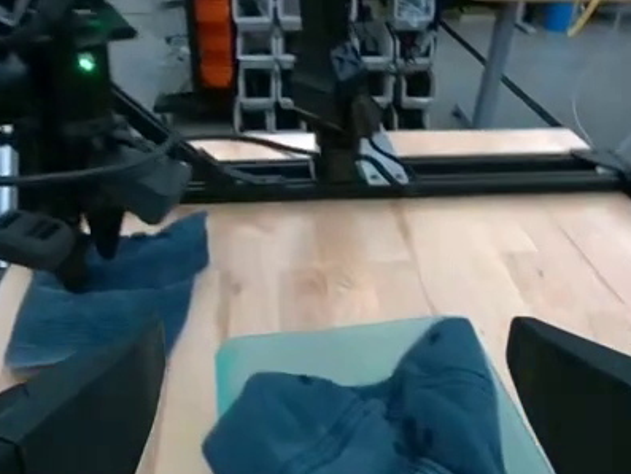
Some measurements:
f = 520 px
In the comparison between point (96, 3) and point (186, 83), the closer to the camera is point (96, 3).
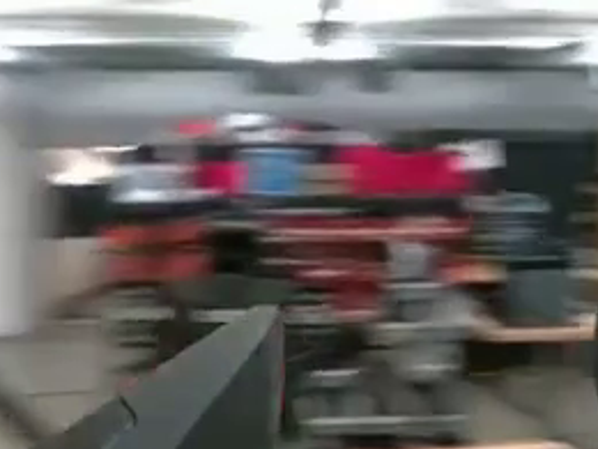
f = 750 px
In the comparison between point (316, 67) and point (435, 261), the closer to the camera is point (435, 261).
